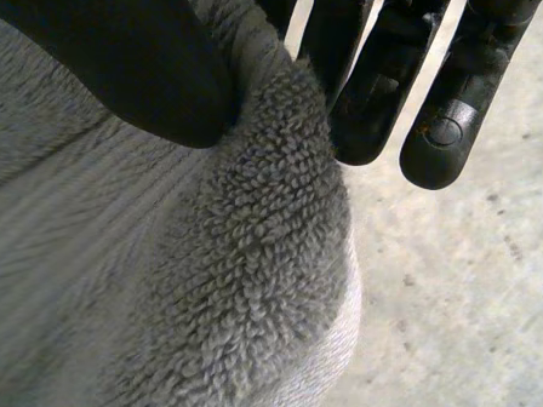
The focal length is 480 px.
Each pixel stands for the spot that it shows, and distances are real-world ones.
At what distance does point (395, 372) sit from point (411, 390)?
2.9 centimetres

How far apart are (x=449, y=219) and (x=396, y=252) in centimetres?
9.8

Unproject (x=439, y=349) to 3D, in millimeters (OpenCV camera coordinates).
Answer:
(218, 189, 623)

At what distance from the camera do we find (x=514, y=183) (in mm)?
716

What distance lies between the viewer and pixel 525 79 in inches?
30.59

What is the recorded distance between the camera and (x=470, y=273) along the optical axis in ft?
2.172

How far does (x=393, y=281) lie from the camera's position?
637 millimetres

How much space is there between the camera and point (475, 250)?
2.208ft

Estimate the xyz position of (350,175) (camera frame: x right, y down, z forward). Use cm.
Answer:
(11.2, -4.1, 67.0)

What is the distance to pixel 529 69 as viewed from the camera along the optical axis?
2.574ft

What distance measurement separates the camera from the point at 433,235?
0.667 m

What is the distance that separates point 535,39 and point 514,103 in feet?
0.491

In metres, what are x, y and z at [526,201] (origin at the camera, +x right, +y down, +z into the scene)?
(0.388, -0.003, 0.711)

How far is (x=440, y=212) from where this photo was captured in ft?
2.226

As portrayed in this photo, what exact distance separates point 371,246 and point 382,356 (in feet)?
0.460

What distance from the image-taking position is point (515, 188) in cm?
71.4
